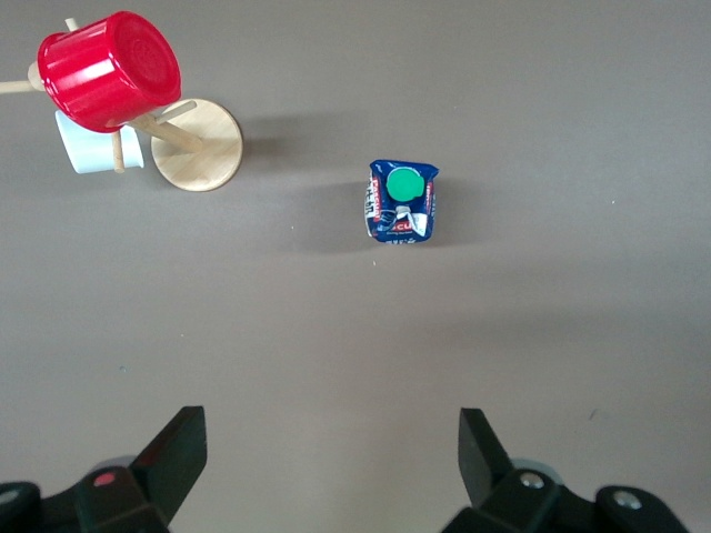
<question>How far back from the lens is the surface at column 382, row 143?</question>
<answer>Estimated at 592 millimeters.</answer>
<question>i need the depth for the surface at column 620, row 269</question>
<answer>Roughly 604 millimeters from the viewpoint.</answer>
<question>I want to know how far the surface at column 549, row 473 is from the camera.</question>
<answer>Roughly 644 millimeters.</answer>
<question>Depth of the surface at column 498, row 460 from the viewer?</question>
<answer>Roughly 117 millimeters.</answer>
